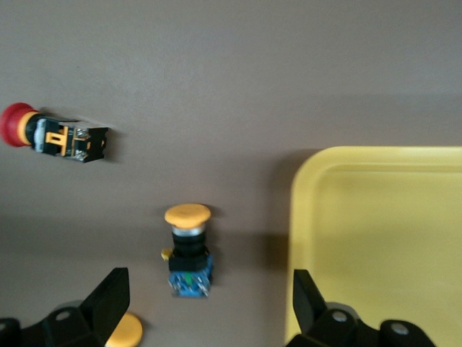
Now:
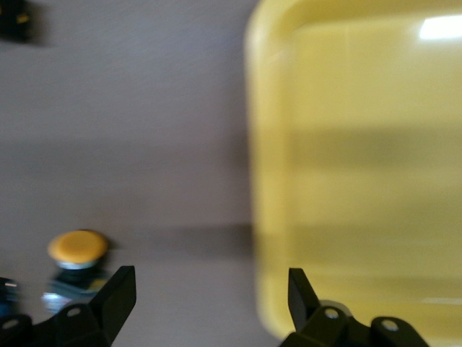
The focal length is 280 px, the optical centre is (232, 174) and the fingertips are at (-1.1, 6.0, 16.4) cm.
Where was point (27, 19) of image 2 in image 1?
[104, 142]
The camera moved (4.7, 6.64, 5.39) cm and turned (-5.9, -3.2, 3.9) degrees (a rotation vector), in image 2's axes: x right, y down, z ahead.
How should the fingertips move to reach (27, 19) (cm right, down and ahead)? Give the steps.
Match in image 1: (104, 142)
Lens distortion: small
With the camera's turn undone = (104, 142) rotated by (5.9, 3.2, -3.9) degrees = (118, 122)
Disparity in y = 122 - 19 = 103 px
Pixels from centre = 122 - 174 = -52 px
Depth = (focal length * move down - pixels from centre * move ahead) / disparity = (280 * 6.64 - (-52) * 5.39) / 103 = (1859.2 - (-280.28)) / 103 = 2139.48 / 103 = 20.8 cm
Right of the camera: about -15.4 cm
Down from the camera: about -11.6 cm
From the fingertips = (right, down, depth) - fingertips = (-15.4, -11.6, 20.8) - (-1.1, 6.0, 16.4) = (-14.3, -17.6, 4.4) cm
Between the fingers? no
